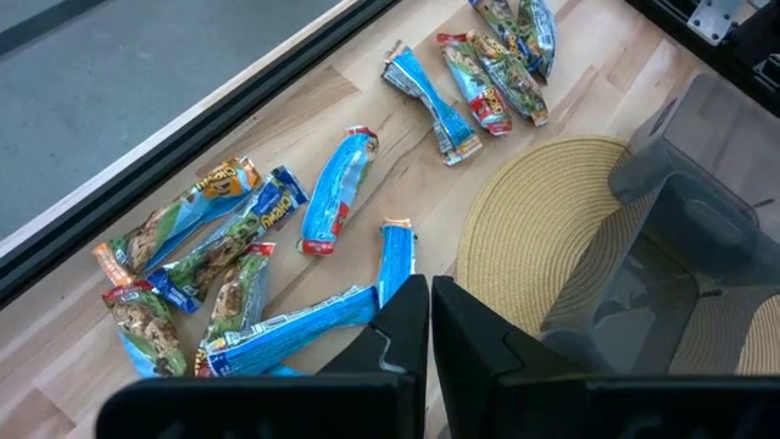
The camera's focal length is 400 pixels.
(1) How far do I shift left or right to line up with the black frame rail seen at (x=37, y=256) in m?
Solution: left 0.266 m
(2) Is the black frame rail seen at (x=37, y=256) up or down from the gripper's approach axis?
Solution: down
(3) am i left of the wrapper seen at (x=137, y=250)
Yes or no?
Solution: no
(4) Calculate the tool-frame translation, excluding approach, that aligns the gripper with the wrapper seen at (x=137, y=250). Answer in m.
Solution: left 0.197 m, down 0.060 m
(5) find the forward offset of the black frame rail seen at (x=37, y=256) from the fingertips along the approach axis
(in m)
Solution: roughly 0.157 m
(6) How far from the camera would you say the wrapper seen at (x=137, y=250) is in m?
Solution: roughly 0.284 m
